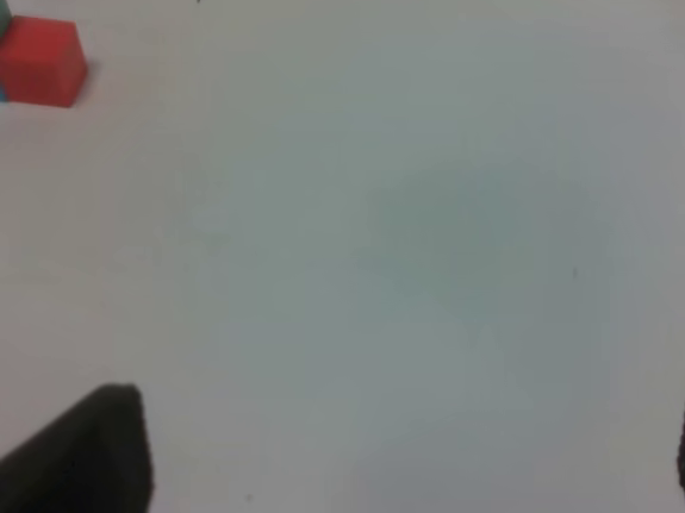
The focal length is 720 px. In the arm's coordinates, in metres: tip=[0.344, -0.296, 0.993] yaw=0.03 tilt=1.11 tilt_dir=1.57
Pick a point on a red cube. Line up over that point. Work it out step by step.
Red cube: pixel (42, 57)
Going straight down, the gripper lands: below the image
Gap right in the image ≈ -0.192 m
Gap up in the image ≈ 0.324 m
Image right, in the arm's axes = (cos(yaw), sin(yaw)) = (cos(0.03), sin(0.03)) = (1.000, 0.030)
Image up, in the arm's axes = (-sin(yaw), cos(yaw)) = (-0.030, 1.000)
Move = gap right × image right + gap up × image up = -0.192 × (1.000, 0.030) + 0.324 × (-0.030, 1.000) = (-0.202, 0.318) m
Goal = tip + move = (0.344, -0.296) + (-0.202, 0.318) = (0.142, 0.022) m
Distance to move = √((-0.202)² + 0.318²) = 0.377 m
Lined up already (within 0.02 m)? 0.377 ≥ 0.02, so no
